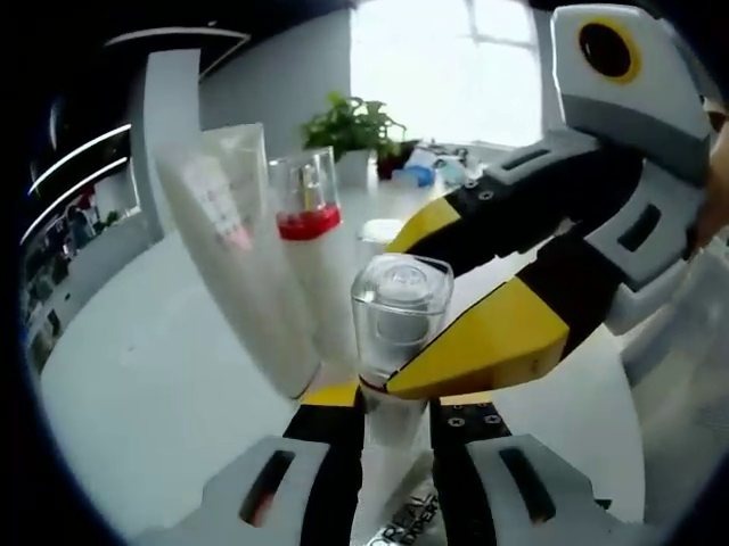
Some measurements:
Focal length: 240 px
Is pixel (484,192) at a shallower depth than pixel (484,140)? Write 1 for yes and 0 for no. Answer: 1
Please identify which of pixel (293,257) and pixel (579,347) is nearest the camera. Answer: pixel (293,257)
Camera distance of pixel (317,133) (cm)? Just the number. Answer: 70.4
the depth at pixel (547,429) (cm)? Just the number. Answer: 12.7
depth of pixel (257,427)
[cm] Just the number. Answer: 14.1
